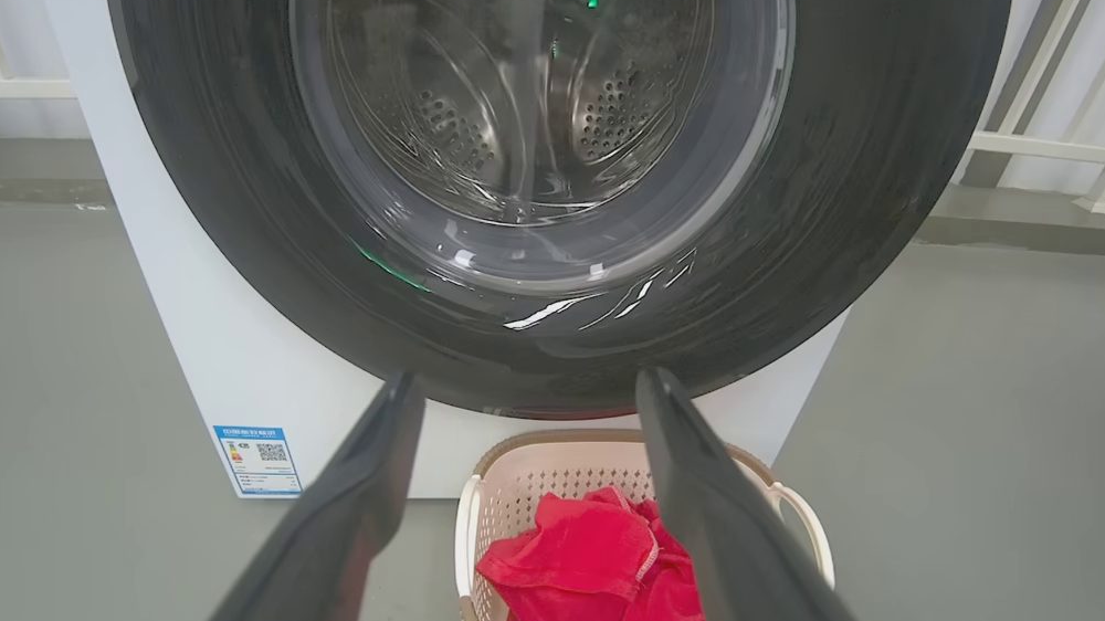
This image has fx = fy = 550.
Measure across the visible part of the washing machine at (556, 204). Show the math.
Physical size ≈ 52.6 cm
Opposite edges: (117, 204), (930, 204)
Size in the image = 930 - 117 = 813 px
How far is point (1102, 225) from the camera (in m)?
1.211
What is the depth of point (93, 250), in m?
0.958
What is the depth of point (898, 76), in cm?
30.2
